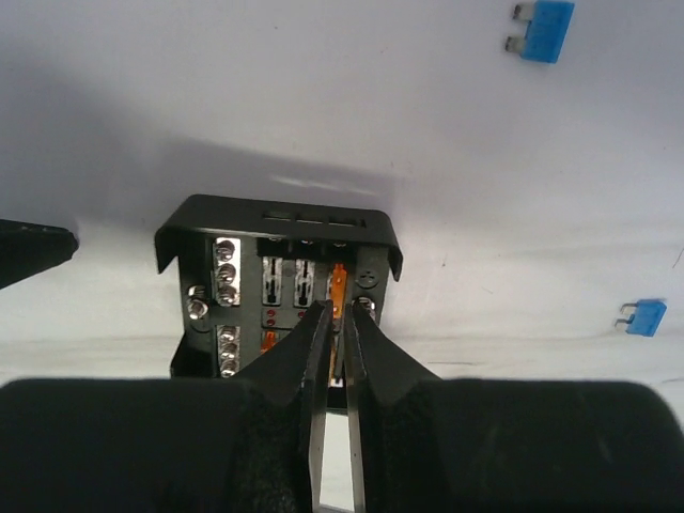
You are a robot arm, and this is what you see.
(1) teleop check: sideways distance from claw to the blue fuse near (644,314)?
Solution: Right: 6.0 in.
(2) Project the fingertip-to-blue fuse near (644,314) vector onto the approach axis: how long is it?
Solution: Roughly 1.1 in.
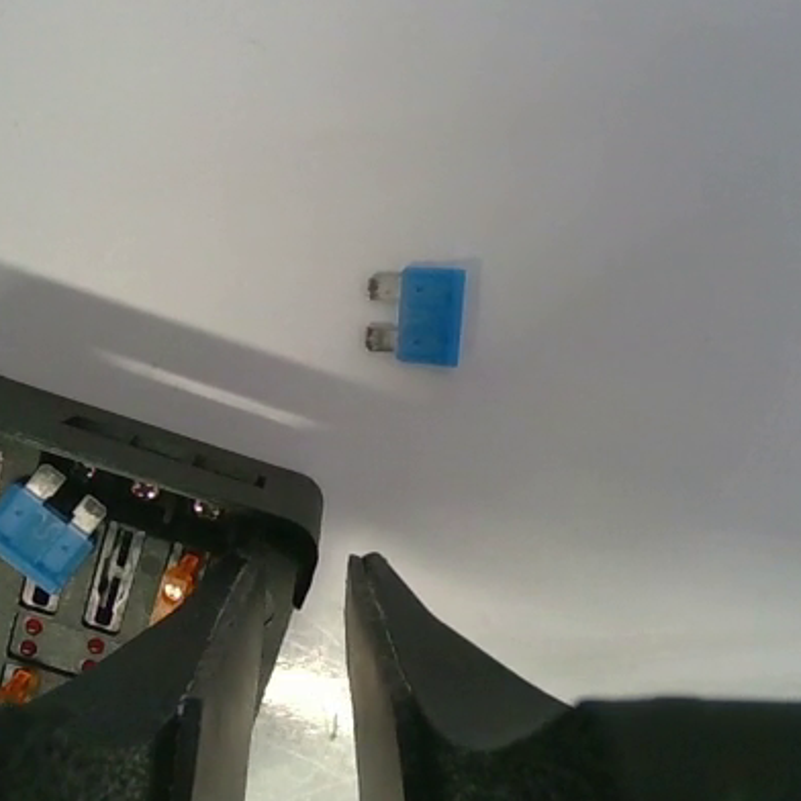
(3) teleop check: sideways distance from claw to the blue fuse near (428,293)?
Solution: Right: 1.1 in.
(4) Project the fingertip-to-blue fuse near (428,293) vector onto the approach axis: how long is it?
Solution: Roughly 1.8 in.
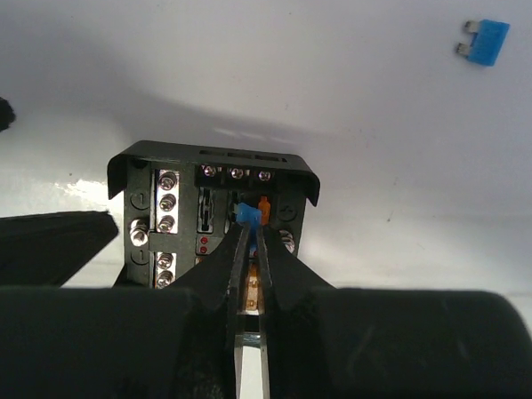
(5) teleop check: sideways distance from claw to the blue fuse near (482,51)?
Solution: Right: 4.3 in.
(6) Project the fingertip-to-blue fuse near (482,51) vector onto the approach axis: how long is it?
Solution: Roughly 2.8 in.
